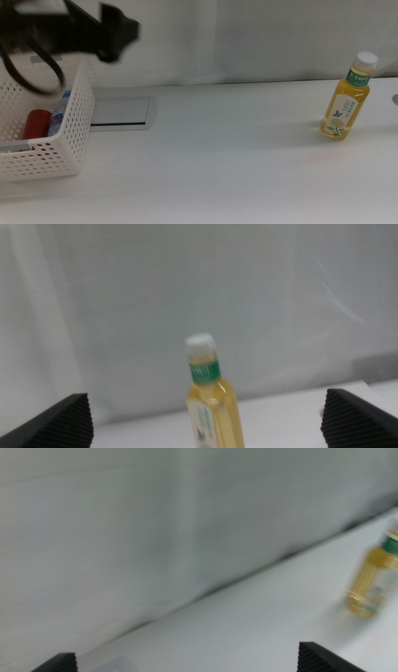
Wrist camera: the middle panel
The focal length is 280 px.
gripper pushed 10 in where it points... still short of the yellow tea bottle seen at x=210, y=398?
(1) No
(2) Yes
1
